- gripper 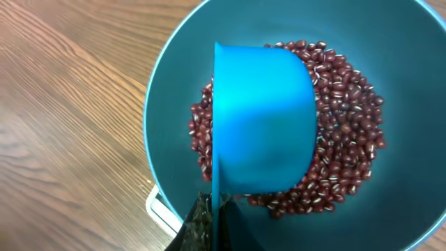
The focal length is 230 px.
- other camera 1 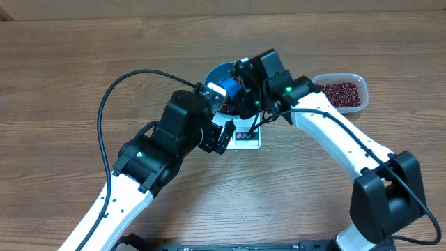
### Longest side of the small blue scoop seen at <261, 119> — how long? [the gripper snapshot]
approximately 2.9 in

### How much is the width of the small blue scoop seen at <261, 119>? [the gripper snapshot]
approximately 1.8 in

